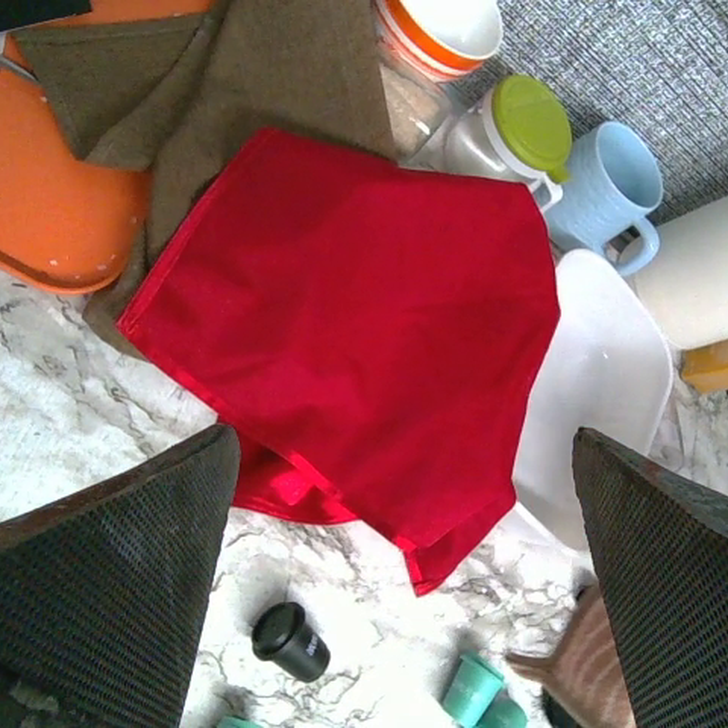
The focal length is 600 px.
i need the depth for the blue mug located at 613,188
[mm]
The depth is 507 mm.
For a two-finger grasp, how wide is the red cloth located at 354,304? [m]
0.255 m wide.
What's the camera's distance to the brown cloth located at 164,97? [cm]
Roughly 38.3 cm from the viewpoint.
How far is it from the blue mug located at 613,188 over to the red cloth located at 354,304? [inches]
My estimate is 10.4 in.
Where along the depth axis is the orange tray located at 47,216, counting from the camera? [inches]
That's 13.4 in.
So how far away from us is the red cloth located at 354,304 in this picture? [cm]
About 39.6 cm from the camera.
